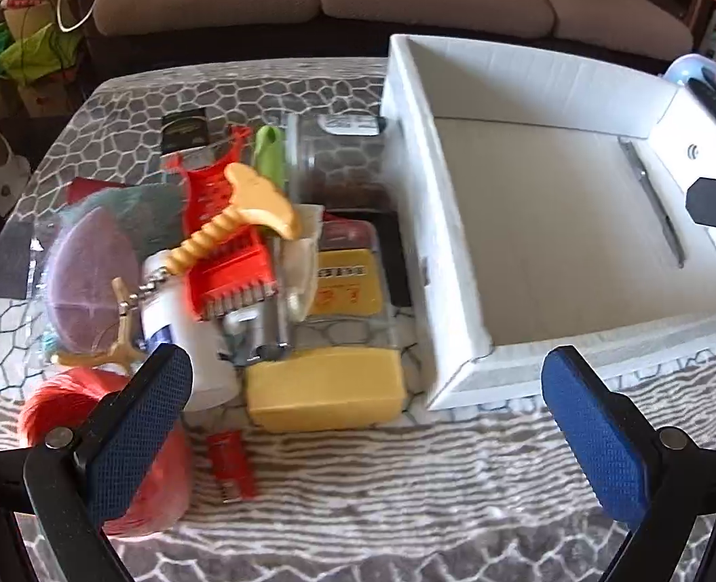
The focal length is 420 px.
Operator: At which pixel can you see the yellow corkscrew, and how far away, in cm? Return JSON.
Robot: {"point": [240, 214], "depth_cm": 22.4}
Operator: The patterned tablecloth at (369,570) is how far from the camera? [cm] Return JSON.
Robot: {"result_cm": 21.2}
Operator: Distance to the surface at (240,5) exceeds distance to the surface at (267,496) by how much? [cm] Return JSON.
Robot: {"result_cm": 54.3}
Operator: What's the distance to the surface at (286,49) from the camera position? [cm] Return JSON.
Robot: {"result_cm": 88.7}
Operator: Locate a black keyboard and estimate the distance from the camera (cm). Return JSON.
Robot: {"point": null, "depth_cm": null}
